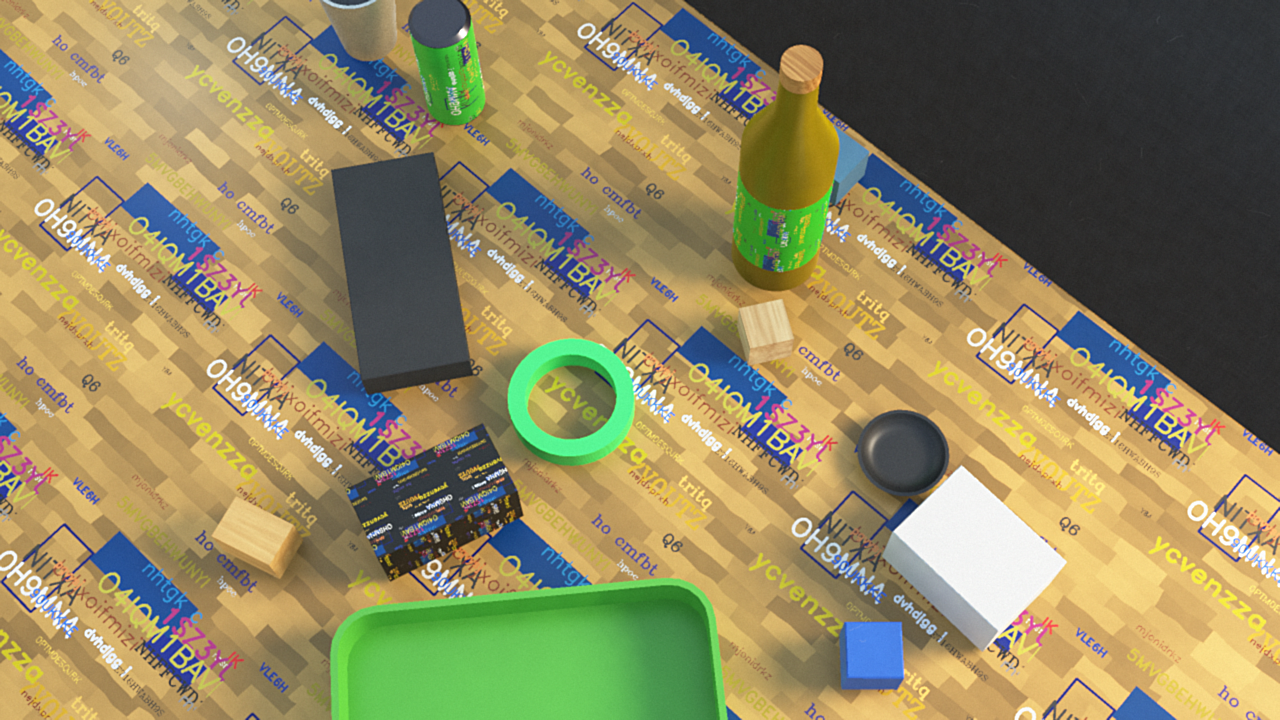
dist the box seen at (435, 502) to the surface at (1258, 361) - 1.0 m
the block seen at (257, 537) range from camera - 1.3 m
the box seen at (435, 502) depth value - 1.3 m
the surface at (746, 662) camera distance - 1.3 m
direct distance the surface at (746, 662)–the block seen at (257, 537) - 0.4 m
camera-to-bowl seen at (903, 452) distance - 1.4 m
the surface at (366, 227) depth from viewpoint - 1.5 m
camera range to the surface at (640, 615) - 1.4 m
